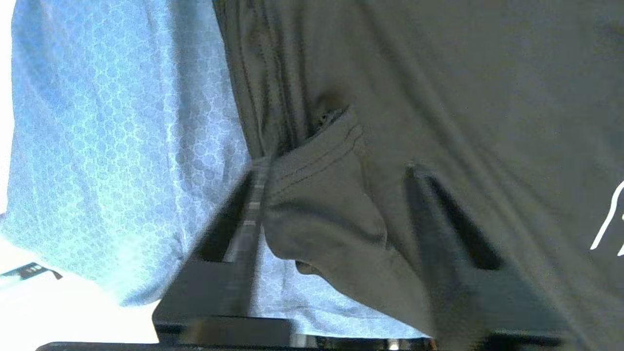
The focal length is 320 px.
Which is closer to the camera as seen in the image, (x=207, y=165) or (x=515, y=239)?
(x=207, y=165)

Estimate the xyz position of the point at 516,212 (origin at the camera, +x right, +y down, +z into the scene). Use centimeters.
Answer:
(14.9, 2.3, 23.0)

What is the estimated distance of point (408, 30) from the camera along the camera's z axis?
193 mm

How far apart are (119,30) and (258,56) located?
79 millimetres

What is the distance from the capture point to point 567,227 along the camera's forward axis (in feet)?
0.79

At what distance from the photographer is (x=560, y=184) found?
0.757 feet

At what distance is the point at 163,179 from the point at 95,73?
7.2 cm

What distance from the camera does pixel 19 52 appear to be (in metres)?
0.21

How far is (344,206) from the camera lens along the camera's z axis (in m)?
0.21

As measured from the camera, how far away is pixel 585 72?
0.22m

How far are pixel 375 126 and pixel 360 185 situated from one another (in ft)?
0.13

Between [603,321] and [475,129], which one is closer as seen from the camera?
[475,129]

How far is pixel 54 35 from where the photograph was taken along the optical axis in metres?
0.19

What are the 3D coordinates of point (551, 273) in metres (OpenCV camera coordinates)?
(0.188, 0.072, 0.248)

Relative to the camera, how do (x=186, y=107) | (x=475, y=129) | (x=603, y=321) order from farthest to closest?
(x=603, y=321)
(x=475, y=129)
(x=186, y=107)

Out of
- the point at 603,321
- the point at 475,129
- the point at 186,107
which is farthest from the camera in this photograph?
the point at 603,321

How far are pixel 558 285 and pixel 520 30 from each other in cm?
19.7

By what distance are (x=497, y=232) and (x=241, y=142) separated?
194mm

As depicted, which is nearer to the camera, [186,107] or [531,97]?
[186,107]

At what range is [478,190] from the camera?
0.729 ft

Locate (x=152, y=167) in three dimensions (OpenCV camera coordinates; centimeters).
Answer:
(-9.9, -0.8, 19.6)

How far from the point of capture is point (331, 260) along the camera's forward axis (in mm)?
208

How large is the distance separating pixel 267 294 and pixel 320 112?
131 millimetres
